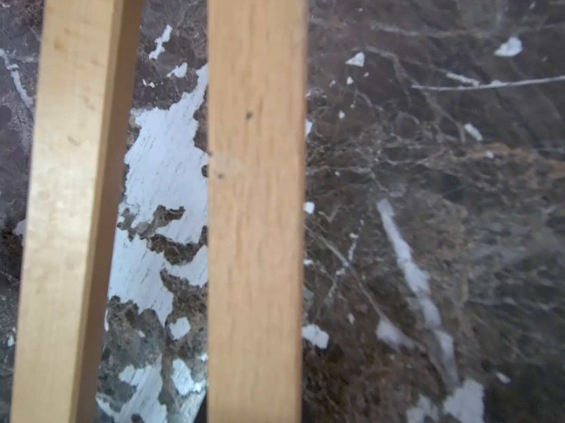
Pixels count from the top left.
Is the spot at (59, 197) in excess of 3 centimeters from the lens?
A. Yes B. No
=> A
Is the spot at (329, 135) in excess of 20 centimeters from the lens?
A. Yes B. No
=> B
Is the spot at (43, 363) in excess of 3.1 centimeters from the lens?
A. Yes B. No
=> A
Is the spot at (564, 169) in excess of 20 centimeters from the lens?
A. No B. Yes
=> A
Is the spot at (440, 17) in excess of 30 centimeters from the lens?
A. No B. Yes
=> A
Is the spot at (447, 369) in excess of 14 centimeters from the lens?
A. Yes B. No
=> B
